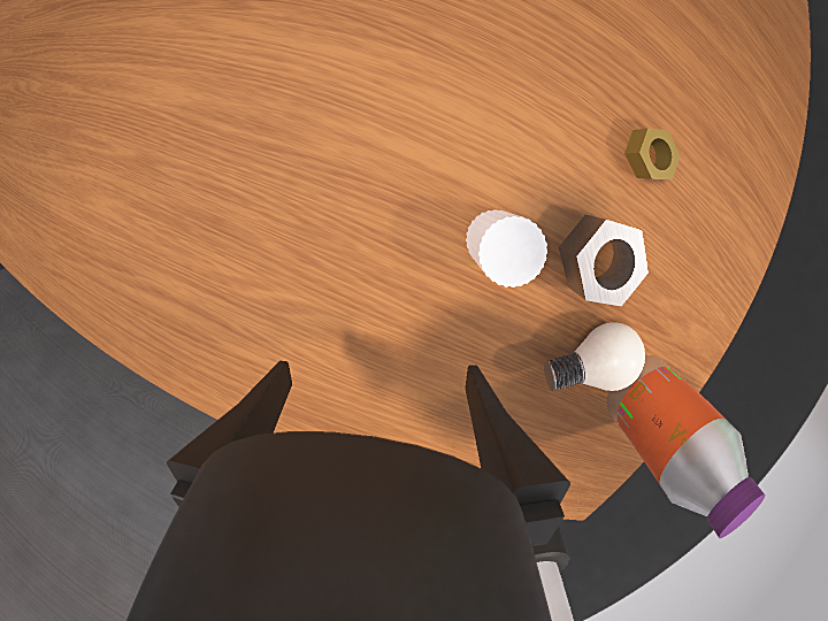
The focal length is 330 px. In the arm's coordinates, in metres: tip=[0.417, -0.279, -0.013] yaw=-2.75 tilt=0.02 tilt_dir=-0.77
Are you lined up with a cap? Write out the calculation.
Cap: pixel (506, 247)
Spot straight below the gripper: (384, 327)
Error right in the image ~ 0.049 m
Error up in the image ~ 0.047 m
Image right, in the arm's axes = (cos(yaw), sin(yaw)) = (cos(-2.75), sin(-2.75)) = (-0.924, -0.382)
Image up, in the arm's axes = (-sin(yaw), cos(yaw)) = (0.382, -0.924)
Move = error right * image right + error up * image up = 0.049 * (-0.924, -0.382) + 0.047 * (0.382, -0.924) = (-0.027, -0.062) m
Goal = tip + move = (0.417, -0.279) + (-0.027, -0.062) = (0.390, -0.341) m
Distance to move = sqrt((-0.027)**2 + (-0.062)**2) = 0.068 m
Lined up (within 0.02 m)? 0.068 >= 0.02, so no
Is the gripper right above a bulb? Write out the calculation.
Bulb: pixel (600, 360)
Spot straight below the gripper: (384, 327)
Error right in the image ~ 0.106 m
Error up in the image ~ -0.004 m
Image right, in the arm's axes = (cos(yaw), sin(yaw)) = (cos(-2.75), sin(-2.75)) = (-0.924, -0.382)
Image up, in the arm's axes = (-sin(yaw), cos(yaw)) = (0.382, -0.924)
Move = error right * image right + error up * image up = 0.106 * (-0.924, -0.382) + (-0.004) * (0.382, -0.924) = (-0.099, -0.037) m
Goal = tip + move = (0.417, -0.279) + (-0.099, -0.037) = (0.318, -0.316) m
Distance to move = sqrt((-0.099)**2 + (-0.037)**2) = 0.106 m
Lined up (within 0.02 m)? 0.106 >= 0.02, so no
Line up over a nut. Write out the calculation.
Nut: pixel (620, 267)
Spot straight below the gripper: (384, 327)
Error right in the image ~ 0.119 m
Error up in the image ~ 0.039 m
Image right, in the arm's axes = (cos(yaw), sin(yaw)) = (cos(-2.75), sin(-2.75)) = (-0.924, -0.382)
Image up, in the arm's axes = (-sin(yaw), cos(yaw)) = (0.382, -0.924)
Move = error right * image right + error up * image up = 0.119 * (-0.924, -0.382) + 0.039 * (0.382, -0.924) = (-0.095, -0.081) m
Goal = tip + move = (0.417, -0.279) + (-0.095, -0.081) = (0.322, -0.360) m
Distance to move = sqrt((-0.095)**2 + (-0.081)**2) = 0.125 m
Lined up before the move (within 0.02 m)? 0.125 >= 0.02, so no
